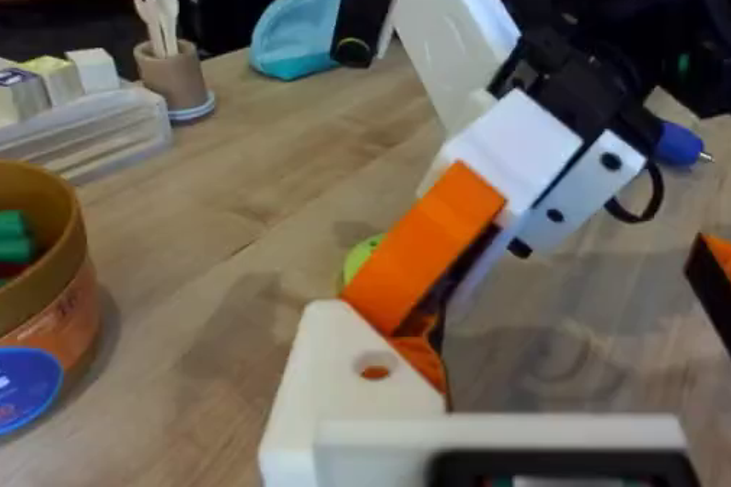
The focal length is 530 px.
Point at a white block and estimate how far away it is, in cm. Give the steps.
Position in the image: (93, 61)
Opposite edges: (90, 50), (96, 91)
Apparent size = √((96 - 90)² + (91 - 50)²) = 41 px
Actual size ≈ 3.9 cm
Depth = focal length × actual size / apparent size = 530 × 3.9 / 41 = 50.4 cm
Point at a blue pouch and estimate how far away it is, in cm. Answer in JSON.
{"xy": [293, 33], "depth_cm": 66.7}
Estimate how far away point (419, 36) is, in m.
0.26
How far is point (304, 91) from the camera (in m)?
0.66
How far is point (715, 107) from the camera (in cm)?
25.8
